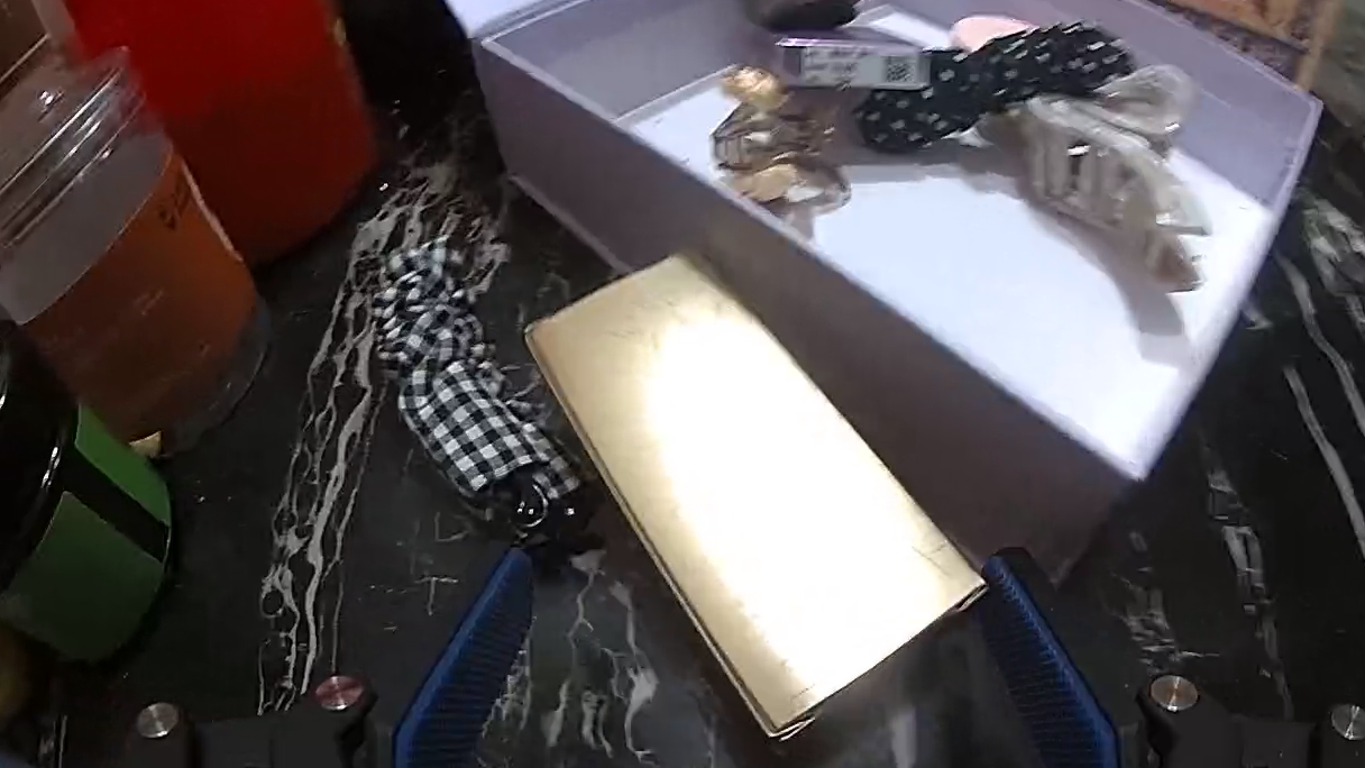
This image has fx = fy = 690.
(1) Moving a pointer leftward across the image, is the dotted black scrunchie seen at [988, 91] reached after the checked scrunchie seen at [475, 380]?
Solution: no
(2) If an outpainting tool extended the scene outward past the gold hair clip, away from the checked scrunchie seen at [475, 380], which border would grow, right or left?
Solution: right
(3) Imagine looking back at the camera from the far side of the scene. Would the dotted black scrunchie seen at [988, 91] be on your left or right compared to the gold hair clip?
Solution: left
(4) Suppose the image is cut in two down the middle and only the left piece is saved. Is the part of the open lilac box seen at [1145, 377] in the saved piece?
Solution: no
